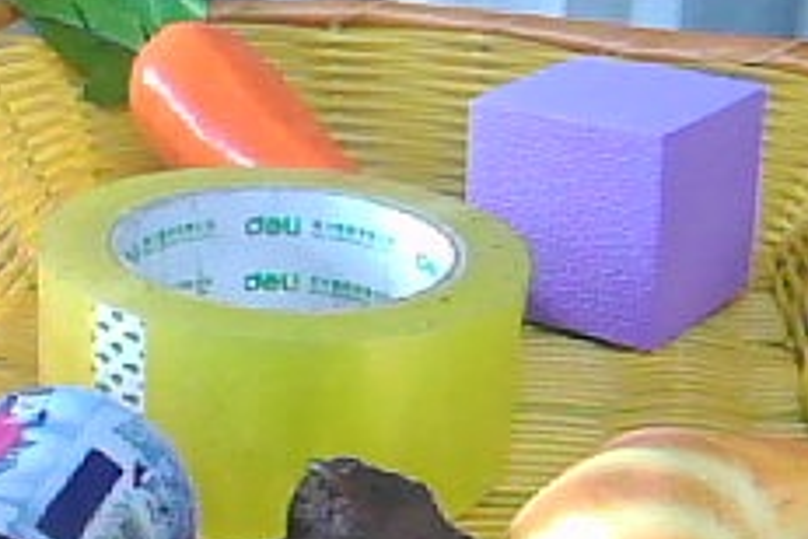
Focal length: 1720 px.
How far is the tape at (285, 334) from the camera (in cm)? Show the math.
True size ≈ 10.4 cm
Opposite edges: (40, 360), (522, 360)
Apparent size = 522 - 40 = 482 px
Depth = focal length * true size / apparent size = 1720 * 10.4 / 482 = 37.1 cm
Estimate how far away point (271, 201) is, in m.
0.422
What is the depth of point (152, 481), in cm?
30.6
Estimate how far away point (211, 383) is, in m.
0.340
